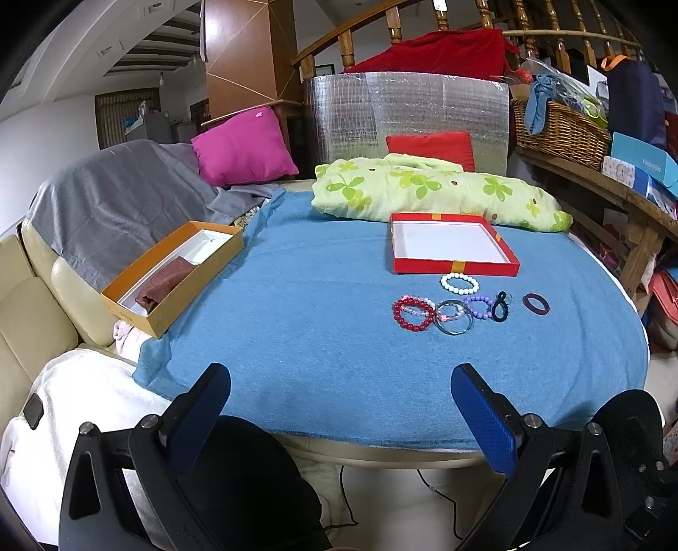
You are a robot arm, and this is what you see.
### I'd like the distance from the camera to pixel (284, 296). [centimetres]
Depth: 46.6 cm.

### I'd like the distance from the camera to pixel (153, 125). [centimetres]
It's about 272.0 cm away.

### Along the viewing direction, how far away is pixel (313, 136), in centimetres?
I'd estimate 115.1 cm.

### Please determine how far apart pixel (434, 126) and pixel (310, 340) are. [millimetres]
I get 1181 mm.

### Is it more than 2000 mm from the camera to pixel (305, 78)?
no

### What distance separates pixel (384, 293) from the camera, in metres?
Somewhere near 0.443 m.

